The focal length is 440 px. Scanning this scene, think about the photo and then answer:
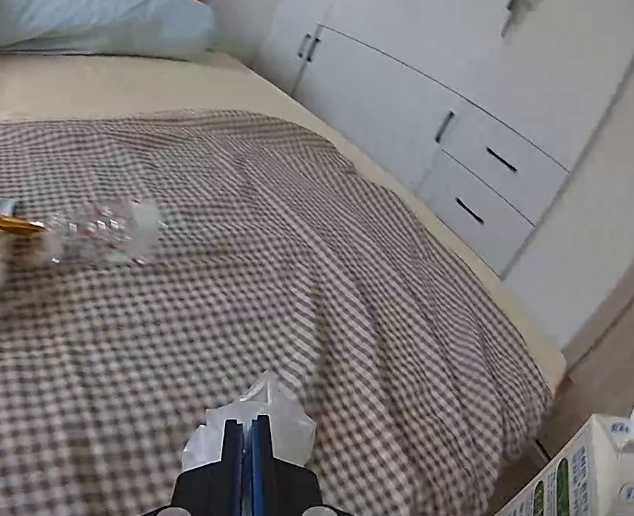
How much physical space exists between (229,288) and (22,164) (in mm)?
358

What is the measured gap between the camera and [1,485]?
19.1cm

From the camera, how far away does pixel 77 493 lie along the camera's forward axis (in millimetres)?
217

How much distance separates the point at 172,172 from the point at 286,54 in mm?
1628

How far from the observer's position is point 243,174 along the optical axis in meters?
0.730

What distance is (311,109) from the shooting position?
191.6 cm

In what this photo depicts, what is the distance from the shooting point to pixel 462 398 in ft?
1.644

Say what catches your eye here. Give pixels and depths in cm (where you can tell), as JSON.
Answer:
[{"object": "milk carton", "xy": [586, 508]}, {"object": "clear bottle", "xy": [100, 232]}, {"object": "checked bedspread", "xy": [121, 300], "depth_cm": 39.5}, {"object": "thin clear plastic bag", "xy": [271, 415]}]

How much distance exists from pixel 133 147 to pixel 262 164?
24.2 centimetres

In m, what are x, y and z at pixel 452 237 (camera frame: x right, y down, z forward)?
(0.276, -0.046, 0.872)

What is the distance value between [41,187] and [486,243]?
1247 millimetres

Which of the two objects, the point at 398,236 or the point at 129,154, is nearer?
the point at 129,154

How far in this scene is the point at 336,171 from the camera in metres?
0.870

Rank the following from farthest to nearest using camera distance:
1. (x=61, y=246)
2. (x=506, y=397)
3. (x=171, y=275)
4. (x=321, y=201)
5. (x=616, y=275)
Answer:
1. (x=616, y=275)
2. (x=321, y=201)
3. (x=506, y=397)
4. (x=171, y=275)
5. (x=61, y=246)

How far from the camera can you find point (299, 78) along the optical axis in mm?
1970

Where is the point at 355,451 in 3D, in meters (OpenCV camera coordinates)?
(0.039, 0.171, 0.369)

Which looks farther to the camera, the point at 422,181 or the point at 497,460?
the point at 422,181

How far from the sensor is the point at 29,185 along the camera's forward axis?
1.585 ft
